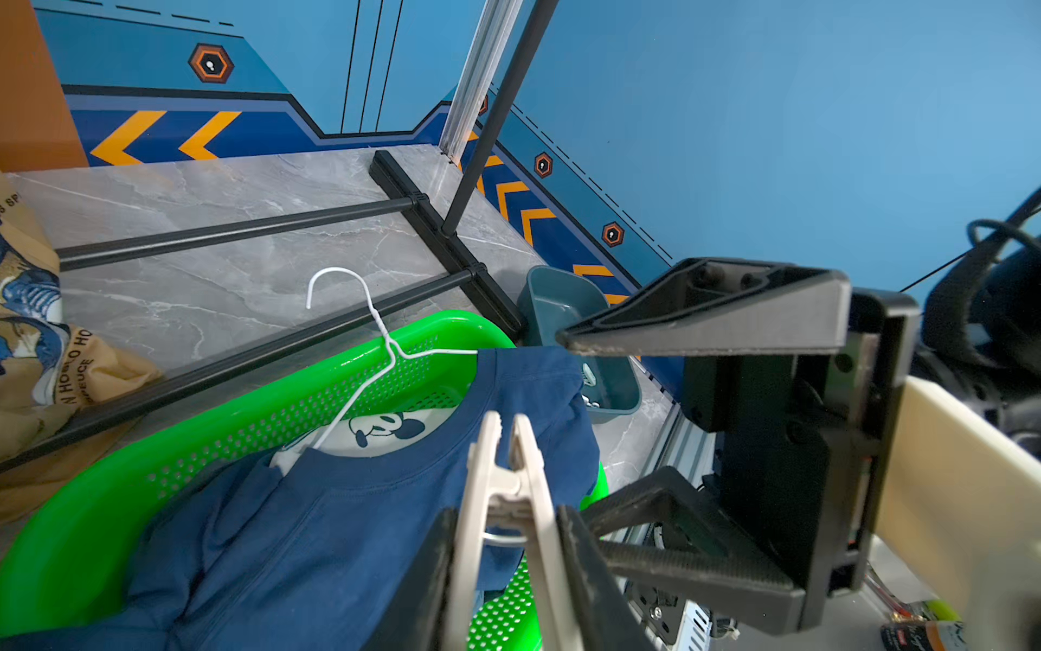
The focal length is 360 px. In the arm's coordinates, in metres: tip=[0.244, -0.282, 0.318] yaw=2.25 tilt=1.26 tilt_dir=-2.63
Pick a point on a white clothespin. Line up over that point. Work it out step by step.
White clothespin: pixel (502, 495)
Spot straight below the gripper: (510, 525)
Gap right in the picture ≈ -0.006 m
Gap up in the picture ≈ 0.004 m
Picture right, in the arm's axes = (cos(yaw), sin(yaw)) = (cos(2.25), sin(2.25)) = (-0.628, 0.778)
Picture up, in the arm's axes = (-sin(yaw), cos(yaw)) = (-0.778, -0.628)
Move = gap right · picture right + gap up · picture up = -0.006 · (-0.628, 0.778) + 0.004 · (-0.778, -0.628) = (0.001, -0.007) m
New position = tip + move = (0.244, -0.282) + (0.001, -0.007) = (0.245, -0.289) m
Length of the move = √(0.001² + (-0.007)²) = 0.007 m
Lined up to begin with (within 0.02 m)? 0.007 < 0.02, so yes
